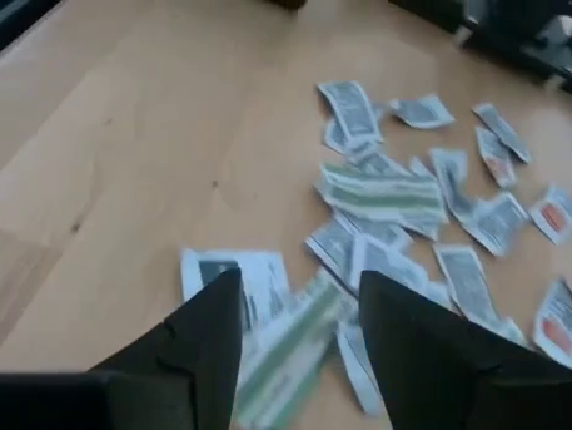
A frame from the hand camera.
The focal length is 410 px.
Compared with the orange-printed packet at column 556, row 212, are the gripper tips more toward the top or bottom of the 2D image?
bottom

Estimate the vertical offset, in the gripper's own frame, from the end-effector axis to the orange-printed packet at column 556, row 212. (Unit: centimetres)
4.3 down

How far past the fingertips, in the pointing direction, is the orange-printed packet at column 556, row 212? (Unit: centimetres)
19.5

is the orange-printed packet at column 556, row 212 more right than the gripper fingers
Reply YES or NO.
YES

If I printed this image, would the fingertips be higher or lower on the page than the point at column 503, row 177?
lower

